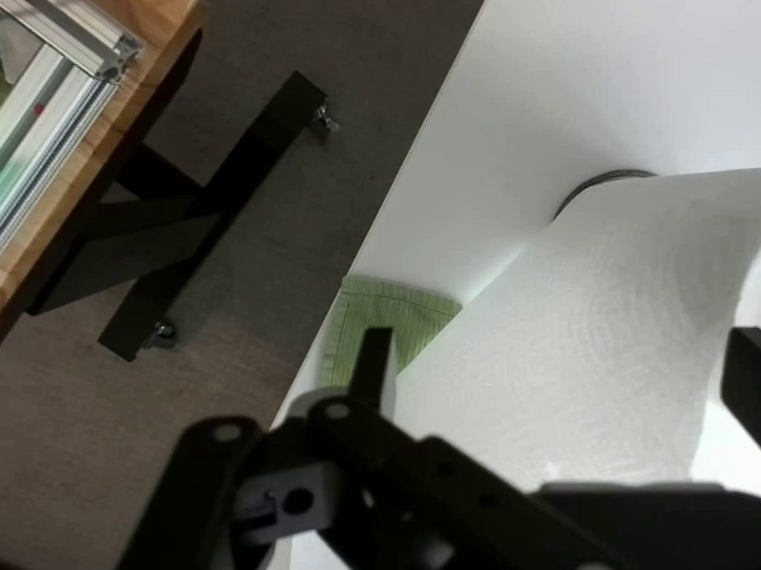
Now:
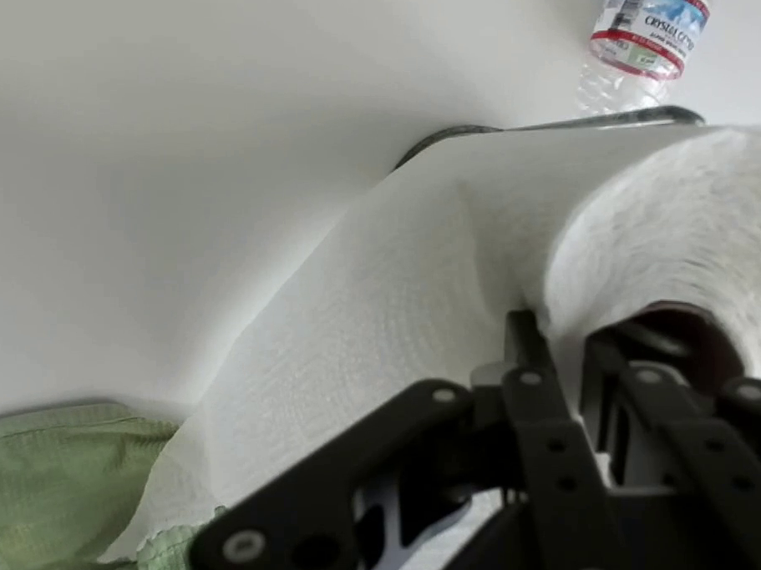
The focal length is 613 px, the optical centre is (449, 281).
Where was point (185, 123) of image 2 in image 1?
[606, 117]
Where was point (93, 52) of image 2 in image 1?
[574, 44]
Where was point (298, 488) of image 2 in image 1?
on the gripper
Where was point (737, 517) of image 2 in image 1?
on the gripper
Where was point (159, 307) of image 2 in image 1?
[521, 245]
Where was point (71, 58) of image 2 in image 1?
[558, 42]
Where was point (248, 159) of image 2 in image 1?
[636, 161]
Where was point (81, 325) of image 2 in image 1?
[464, 235]
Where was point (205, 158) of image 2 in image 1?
[607, 147]
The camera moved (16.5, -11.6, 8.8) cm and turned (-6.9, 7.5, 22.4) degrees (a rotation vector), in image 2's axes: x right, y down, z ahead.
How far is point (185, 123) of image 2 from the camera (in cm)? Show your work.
Match in image 1: (606, 117)
Lens distortion: small
With the camera's turn undone = (606, 117) rotated by (6.9, -7.5, -22.4) degrees = (440, 6)
Shift in x = 440 − 185 = 255 px
Pixels from centre = 440 − 449 = -9 px
Depth = (focal length × move right − pixels from centre × move ahead) ÷ shift = (613 × 16.5 − (-9) × 8.8) ÷ 255 = (10114.5 − (-79.2)) ÷ 255 = 10193.7 ÷ 255 = 40.0 cm
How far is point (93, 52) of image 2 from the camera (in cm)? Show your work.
Match in image 1: (574, 44)
Lens distortion: small
With the camera's turn undone = (574, 44) rotated by (6.9, -7.5, -22.4) degrees = (380, -58)
Shift in x = 380 − 93 = 287 px
Pixels from centre = 380 − 449 = -69 px
Depth = (focal length × move right − pixels from centre × move ahead) ÷ shift = (613 × 16.5 − (-69) × 8.8) ÷ 287 = (10114.5 − (-607.2)) ÷ 287 = 10721.7 ÷ 287 = 37.4 cm
